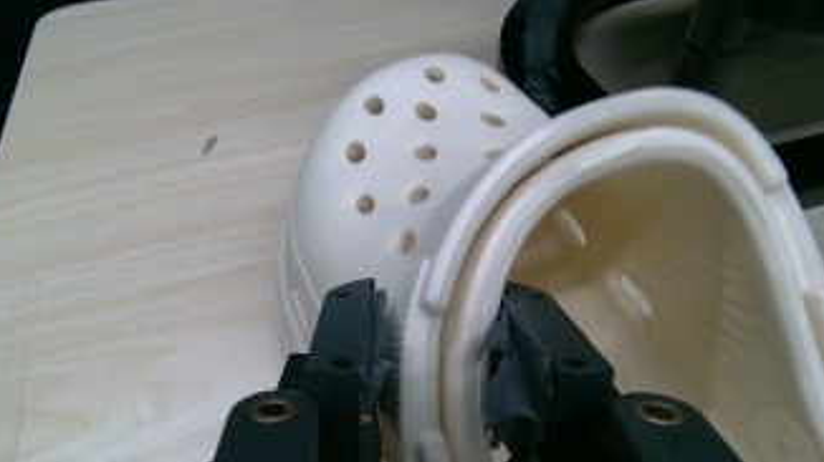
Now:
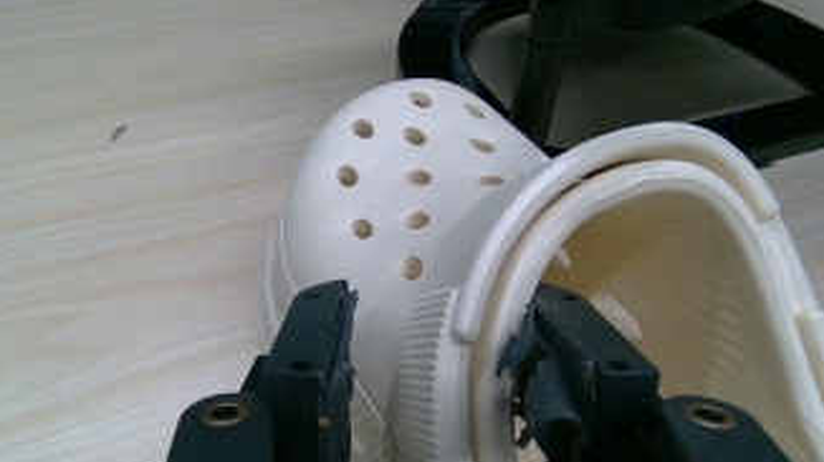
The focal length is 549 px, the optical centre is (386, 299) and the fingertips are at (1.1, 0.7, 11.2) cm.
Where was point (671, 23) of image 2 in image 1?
out of view
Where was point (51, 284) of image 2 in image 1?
[152, 311]
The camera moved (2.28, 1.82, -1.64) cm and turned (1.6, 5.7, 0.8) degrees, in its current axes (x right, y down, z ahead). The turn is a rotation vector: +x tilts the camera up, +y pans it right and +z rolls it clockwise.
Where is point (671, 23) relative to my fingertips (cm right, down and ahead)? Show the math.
Match in image 1: out of view, so can't triangulate
Depth ≈ 17.3 cm
Right of the camera ≈ 9.1 cm
Down from the camera ≈ -8.8 cm
Offset = (right, down, depth) − fingertips = (9.1, -8.8, 17.3) − (1.1, 0.7, 11.2) = (8.0, -9.5, 6.1) cm
Would the fingertips close on that exact spot? no
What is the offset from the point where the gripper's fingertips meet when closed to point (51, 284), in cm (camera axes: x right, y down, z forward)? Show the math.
Match in image 1: (152, 311)
Lens distortion: small
With the camera's turn undone = (152, 311) rotated by (-1.6, -5.7, -0.8) degrees = (84, 331)
Parallax in y = 331 − 284 = 47 px
Pixels from centre = 331 − 299 = 32 px
Depth = (focal length × move down − pixels from centre × move ahead) / parallax = (549 × 1.82 − 32 × (-1.64)) / 47 = (999.18 − (-52.48)) / 47 = 1051.66 / 47 = 22.4 cm
Right of the camera = (x − centre x) × depth / focal length = (51 − 386) × 22.4 / 549 = -13.7 cm
Down from the camera = (y − centre y) × depth / focal length = (284 − 299) × 22.4 / 549 = -0.6 cm
Offset = (right, down, depth) − fingertips = (-13.7, -0.6, 22.4) − (1.1, 0.7, 11.2) = (-14.8, -1.3, 11.2) cm
Would the fingertips close on that exact spot? no
